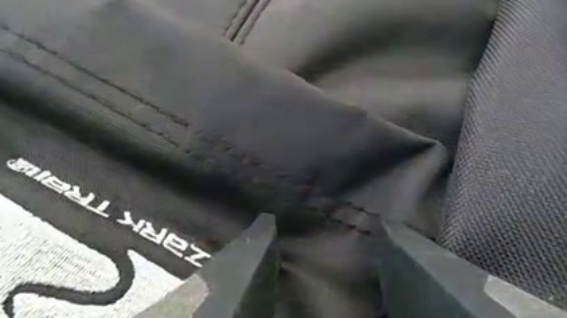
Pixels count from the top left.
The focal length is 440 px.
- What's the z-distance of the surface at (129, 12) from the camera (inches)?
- 5 in
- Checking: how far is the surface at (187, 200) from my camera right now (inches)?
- 5 in
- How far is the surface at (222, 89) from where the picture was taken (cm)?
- 12 cm
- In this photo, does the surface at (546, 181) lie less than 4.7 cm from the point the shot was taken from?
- no
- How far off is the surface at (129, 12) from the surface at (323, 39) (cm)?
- 6 cm
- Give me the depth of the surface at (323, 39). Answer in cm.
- 14 cm
